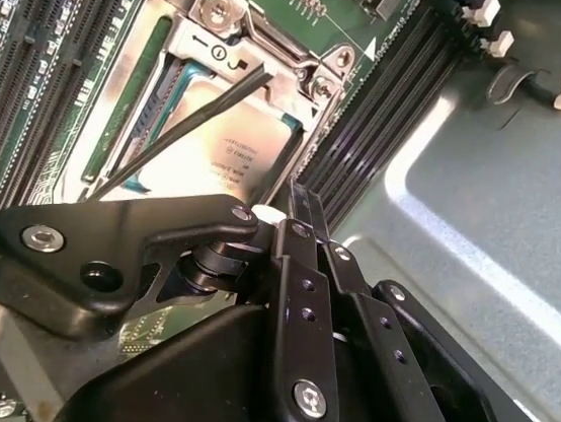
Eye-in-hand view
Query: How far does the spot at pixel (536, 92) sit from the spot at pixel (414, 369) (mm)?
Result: About 134 mm
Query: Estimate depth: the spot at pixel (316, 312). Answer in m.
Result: About 0.084 m
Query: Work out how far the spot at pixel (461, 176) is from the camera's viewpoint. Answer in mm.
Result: About 174 mm
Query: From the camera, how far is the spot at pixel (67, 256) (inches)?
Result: About 2.7 in
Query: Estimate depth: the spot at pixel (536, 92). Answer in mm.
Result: About 158 mm
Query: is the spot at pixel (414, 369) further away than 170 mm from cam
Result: No
